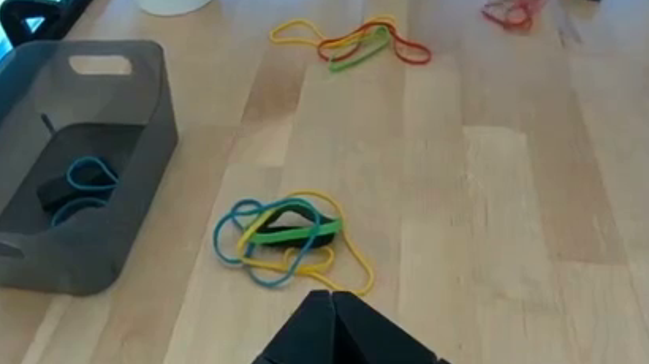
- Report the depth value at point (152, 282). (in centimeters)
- I'd say 34.2 centimeters.
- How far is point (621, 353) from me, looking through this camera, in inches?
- About 12.0 inches from the camera.
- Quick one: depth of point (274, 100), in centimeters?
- The camera is 47.8 centimeters from point (274, 100).
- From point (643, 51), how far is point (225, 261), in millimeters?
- 424 millimeters or so.
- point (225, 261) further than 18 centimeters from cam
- Yep
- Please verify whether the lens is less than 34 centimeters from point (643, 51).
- Nope
